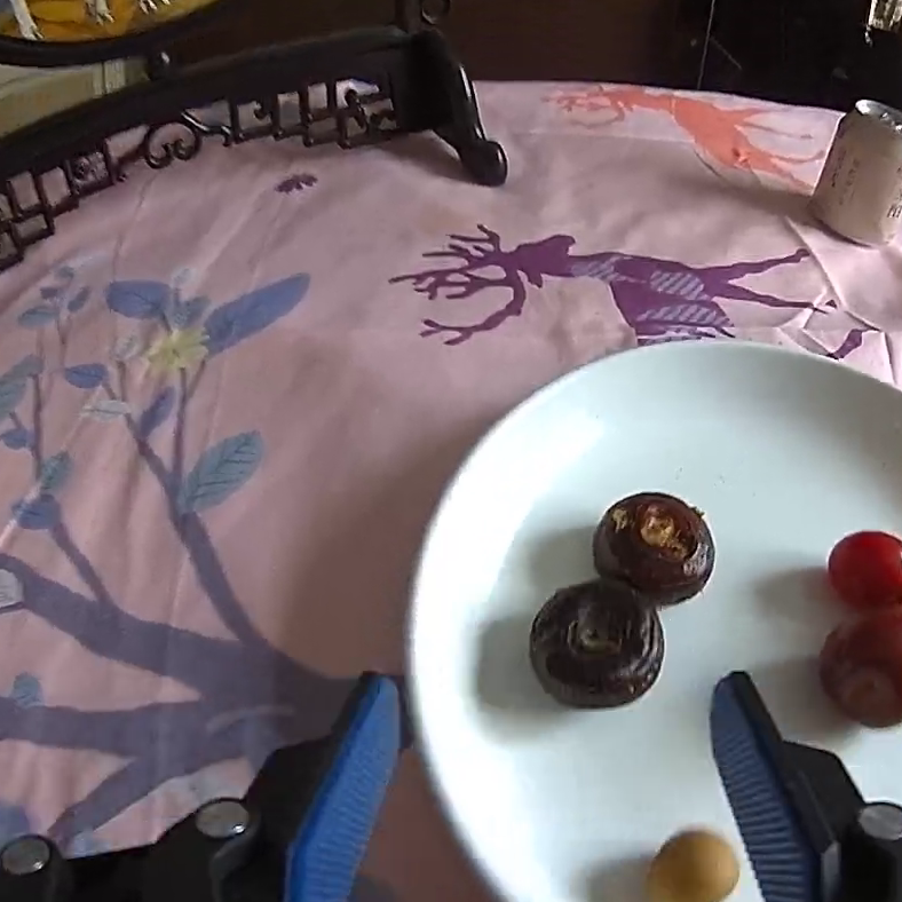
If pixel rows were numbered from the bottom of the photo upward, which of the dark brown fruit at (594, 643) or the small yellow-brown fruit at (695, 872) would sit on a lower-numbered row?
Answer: the small yellow-brown fruit
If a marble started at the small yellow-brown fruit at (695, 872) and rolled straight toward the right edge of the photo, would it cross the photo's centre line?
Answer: no
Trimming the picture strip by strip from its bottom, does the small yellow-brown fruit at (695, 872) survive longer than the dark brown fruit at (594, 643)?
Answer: no
